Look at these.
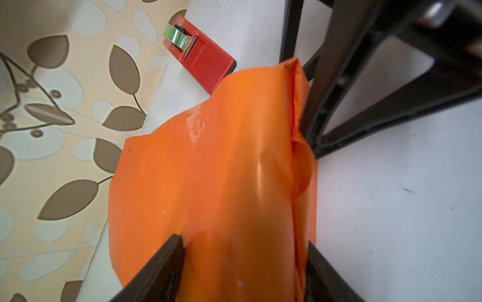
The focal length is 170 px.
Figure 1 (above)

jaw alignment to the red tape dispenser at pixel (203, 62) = 5 cm to the left, 9 cm up
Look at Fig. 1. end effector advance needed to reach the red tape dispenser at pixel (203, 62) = 20 cm
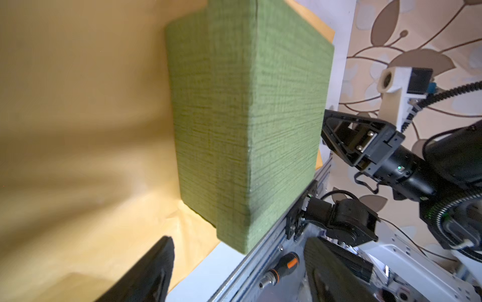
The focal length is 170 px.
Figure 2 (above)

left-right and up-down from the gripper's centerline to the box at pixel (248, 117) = 0 cm to the right, 6 cm up
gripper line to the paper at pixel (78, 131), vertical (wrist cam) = 6 cm up
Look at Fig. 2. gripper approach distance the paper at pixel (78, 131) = 2 cm
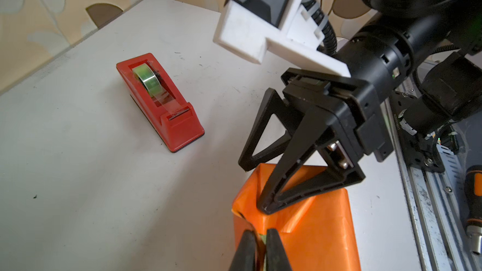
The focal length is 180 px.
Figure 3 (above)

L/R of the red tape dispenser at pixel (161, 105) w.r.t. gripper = Left
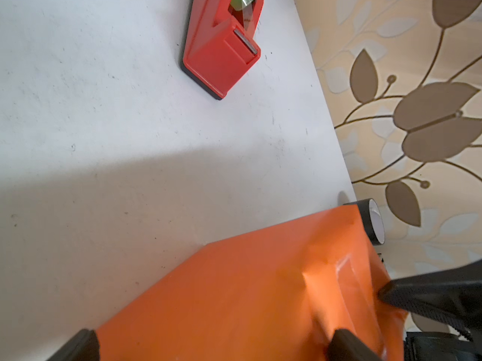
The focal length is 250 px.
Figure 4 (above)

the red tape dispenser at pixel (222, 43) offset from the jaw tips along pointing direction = 21 cm
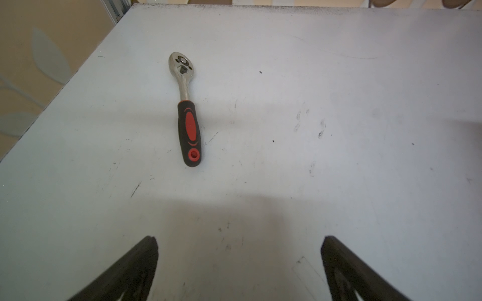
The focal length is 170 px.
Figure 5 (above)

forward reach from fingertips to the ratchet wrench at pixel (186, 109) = 11 cm
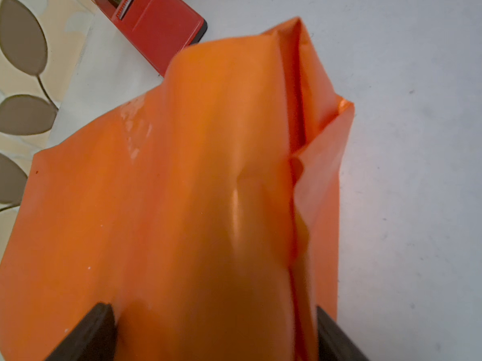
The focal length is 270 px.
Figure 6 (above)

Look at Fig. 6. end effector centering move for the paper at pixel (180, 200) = 1 cm to the left, 5 cm up
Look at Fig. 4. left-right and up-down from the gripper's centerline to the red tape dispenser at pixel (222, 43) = 1 cm to the right, 11 cm up
